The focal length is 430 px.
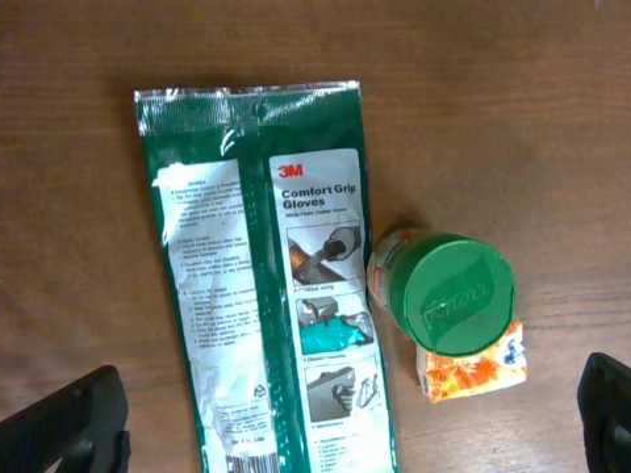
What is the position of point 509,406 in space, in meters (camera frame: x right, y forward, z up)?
(0.153, 0.326, -0.134)

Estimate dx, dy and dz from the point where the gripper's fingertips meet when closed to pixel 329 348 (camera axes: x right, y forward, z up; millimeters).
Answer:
(5, 194, -42)

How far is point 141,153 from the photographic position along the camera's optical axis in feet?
0.917

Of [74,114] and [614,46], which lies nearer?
[74,114]

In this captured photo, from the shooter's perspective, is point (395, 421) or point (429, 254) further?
point (395, 421)

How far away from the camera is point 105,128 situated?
0.905ft

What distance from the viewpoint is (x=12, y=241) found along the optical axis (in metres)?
0.276

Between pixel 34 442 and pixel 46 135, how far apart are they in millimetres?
254

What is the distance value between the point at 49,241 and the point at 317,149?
18.0 cm

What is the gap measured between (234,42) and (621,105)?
291mm

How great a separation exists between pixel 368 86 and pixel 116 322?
0.231 metres

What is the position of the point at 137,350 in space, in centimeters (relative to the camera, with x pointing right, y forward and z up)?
(-11.8, 29.1, -7.6)

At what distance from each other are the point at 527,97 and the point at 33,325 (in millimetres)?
373

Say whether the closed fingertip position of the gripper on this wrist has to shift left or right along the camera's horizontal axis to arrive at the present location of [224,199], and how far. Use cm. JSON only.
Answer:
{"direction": "left", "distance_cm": 6.2}

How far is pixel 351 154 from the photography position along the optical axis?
28.8 centimetres

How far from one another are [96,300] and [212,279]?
78 mm

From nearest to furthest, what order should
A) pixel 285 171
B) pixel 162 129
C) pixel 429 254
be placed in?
pixel 429 254, pixel 162 129, pixel 285 171

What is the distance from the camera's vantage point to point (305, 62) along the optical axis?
285mm

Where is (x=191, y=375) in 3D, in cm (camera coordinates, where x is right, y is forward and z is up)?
(-8.1, 28.6, -9.1)

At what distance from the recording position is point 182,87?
279 millimetres

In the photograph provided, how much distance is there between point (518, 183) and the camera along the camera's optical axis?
309 mm

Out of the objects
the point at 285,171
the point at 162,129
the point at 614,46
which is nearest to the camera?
the point at 162,129

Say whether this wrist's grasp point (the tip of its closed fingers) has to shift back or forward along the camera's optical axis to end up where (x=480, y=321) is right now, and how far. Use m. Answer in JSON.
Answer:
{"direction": "forward", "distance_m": 0.131}

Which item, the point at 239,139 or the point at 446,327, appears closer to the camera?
the point at 446,327

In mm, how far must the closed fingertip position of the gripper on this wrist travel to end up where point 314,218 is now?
192

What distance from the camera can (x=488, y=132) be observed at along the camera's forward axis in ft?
0.994

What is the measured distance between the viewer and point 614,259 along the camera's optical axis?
1.062ft
